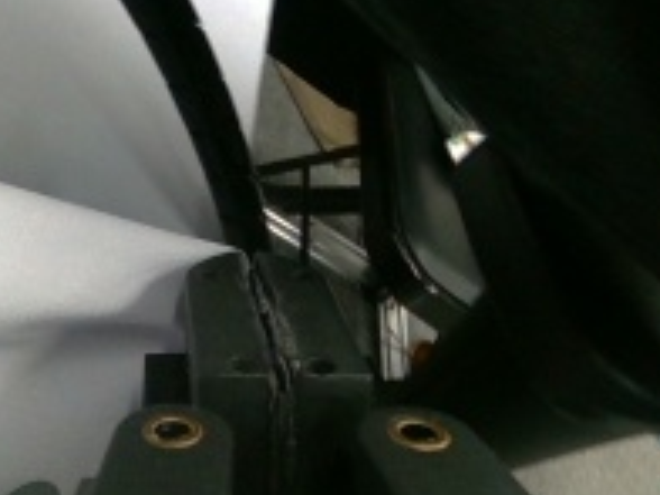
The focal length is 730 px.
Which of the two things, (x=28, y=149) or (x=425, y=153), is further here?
(x=425, y=153)

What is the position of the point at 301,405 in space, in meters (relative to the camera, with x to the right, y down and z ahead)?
(-0.003, 0.018, 0.082)

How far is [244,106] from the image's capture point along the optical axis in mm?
209

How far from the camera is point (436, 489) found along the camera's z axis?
6.6 centimetres

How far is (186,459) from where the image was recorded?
66mm

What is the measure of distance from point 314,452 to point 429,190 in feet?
2.562

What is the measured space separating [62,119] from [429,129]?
78.2 cm

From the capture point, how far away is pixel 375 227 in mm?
833

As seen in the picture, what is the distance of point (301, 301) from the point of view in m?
0.104

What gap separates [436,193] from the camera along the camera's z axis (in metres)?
0.853

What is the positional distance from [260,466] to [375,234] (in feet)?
2.464

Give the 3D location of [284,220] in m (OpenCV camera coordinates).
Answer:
(-0.084, -0.047, 1.309)

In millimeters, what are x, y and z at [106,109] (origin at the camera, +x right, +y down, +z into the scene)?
(-53, -33, 167)

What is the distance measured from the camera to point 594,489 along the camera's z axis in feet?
5.656

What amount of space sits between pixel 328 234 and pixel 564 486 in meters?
0.767

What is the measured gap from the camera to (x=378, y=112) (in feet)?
3.017

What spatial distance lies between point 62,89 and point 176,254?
0.051 meters

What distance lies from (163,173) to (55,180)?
33 millimetres

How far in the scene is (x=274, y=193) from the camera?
1.315 meters
